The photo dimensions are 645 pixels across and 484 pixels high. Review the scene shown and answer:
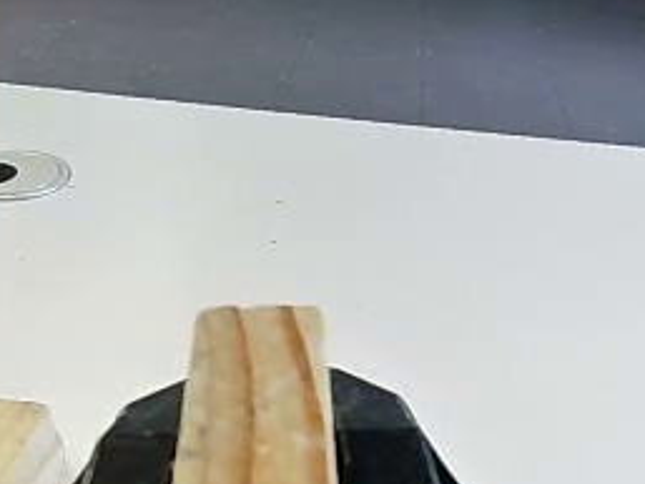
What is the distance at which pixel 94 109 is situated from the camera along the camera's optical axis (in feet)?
1.391

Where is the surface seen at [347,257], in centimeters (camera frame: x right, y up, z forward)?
(1.0, -0.7, 32.0)

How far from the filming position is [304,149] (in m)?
0.400

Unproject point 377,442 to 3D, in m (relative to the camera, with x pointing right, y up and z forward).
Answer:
(0.005, -0.019, 0.070)

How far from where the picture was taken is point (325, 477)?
63mm

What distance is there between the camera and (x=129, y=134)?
40.1 centimetres

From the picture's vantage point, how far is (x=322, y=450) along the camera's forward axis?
6.5cm

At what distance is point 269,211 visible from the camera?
346mm

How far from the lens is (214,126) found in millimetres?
416

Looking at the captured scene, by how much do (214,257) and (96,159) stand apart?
10.3 centimetres

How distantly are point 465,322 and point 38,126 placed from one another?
25.0cm

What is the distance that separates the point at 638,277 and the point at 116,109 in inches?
10.83

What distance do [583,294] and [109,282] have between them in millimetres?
184

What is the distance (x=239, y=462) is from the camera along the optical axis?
0.064 m

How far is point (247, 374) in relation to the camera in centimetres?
7.4

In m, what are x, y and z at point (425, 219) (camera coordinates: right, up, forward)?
(0.045, 0.009, 0.350)
